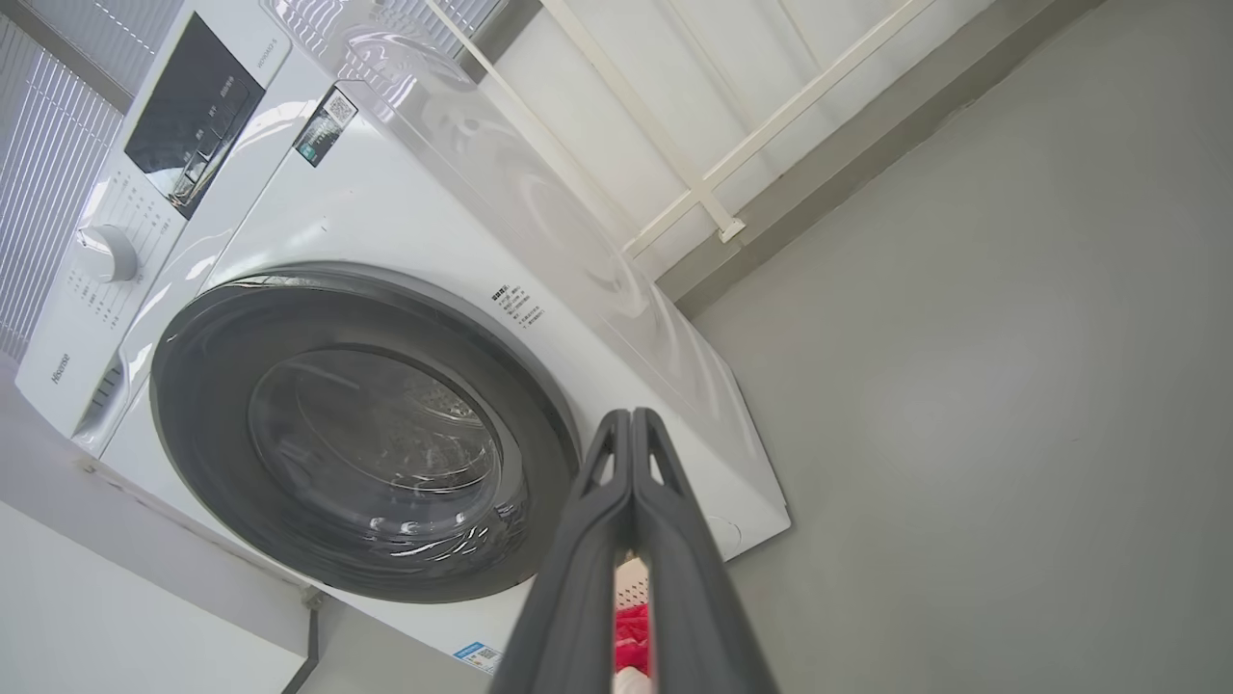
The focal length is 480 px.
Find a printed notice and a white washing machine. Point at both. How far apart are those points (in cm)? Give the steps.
Printed notice: pixel (511, 297), depth ≈ 46.7 cm
White washing machine: pixel (353, 324), depth ≈ 44.8 cm
Gap in the image plane ≈ 14.9 cm
Depth gap = 46.7 - 44.8 = 1.9 cm
Straight-line distance = sqrt(gap in the image plane^2 + depth gap^2) = sqrt(14.9^2 + 1.9^2) = 15.0 cm
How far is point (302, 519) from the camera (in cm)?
63.0
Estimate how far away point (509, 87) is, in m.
1.23
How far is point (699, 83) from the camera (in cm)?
125.5
